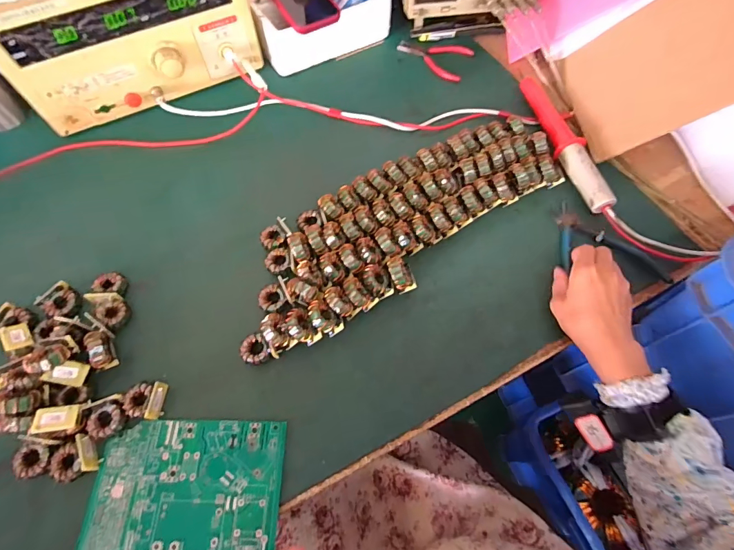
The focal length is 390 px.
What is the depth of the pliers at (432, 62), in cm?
66.2
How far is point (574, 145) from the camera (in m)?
0.54
